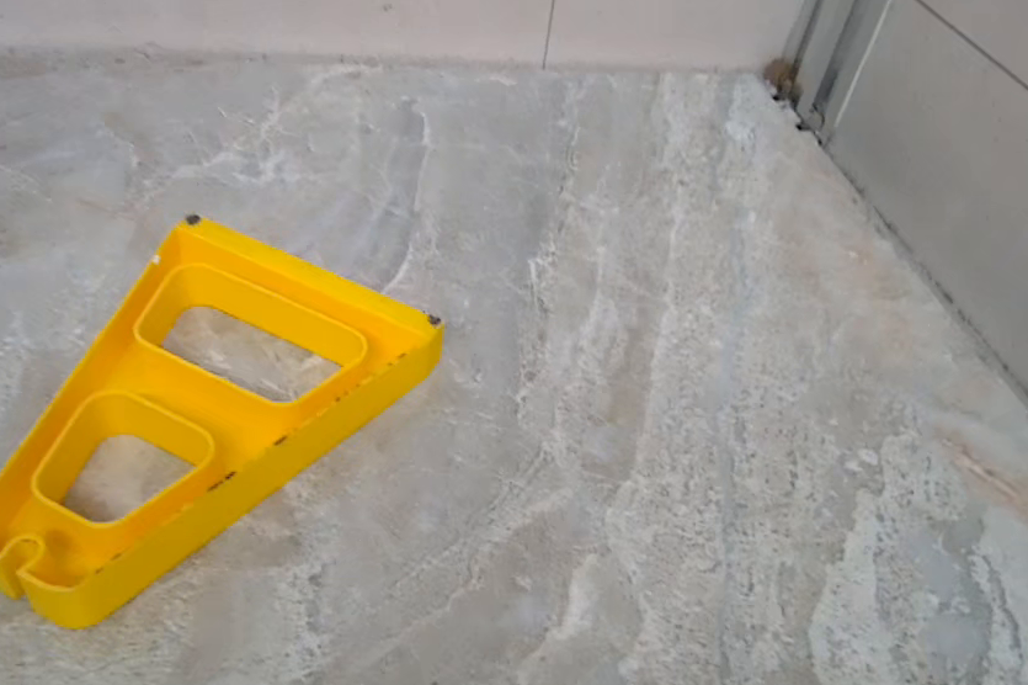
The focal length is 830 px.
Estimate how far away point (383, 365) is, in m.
0.259
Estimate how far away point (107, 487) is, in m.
0.226
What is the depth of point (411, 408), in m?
0.261
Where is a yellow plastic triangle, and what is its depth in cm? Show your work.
Pixel: (204, 418)
Edge pixels: (69, 627), (323, 270)
Apparent size = sqrt((323 - 69)^2 + (627 - 270)^2) = 438 px
Physical size ≈ 12.3 cm
Distance from the camera = focal length * physical size / apparent size = 830 * 12.3 / 438 = 23.3 cm
